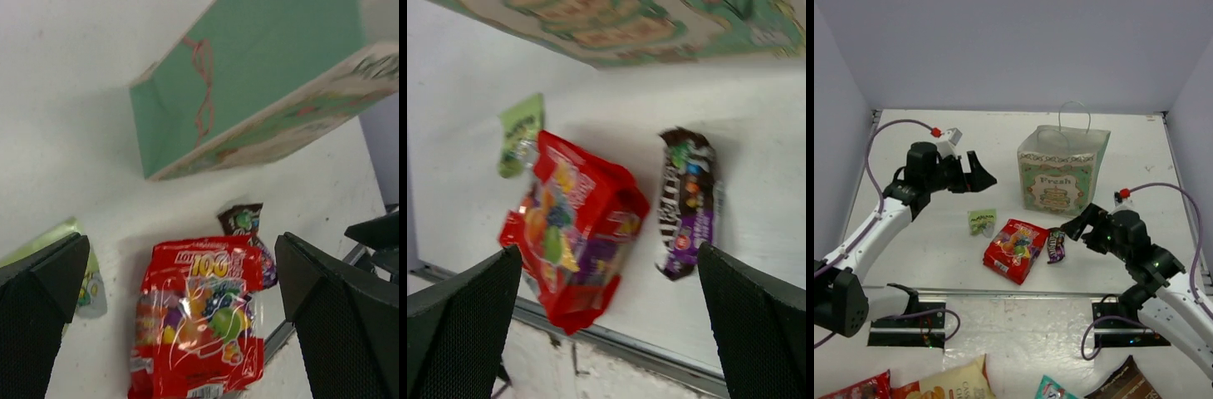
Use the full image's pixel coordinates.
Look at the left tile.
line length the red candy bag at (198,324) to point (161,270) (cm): 6.7
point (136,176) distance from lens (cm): 36.1
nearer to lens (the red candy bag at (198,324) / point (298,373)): red candy bag at (198,324)
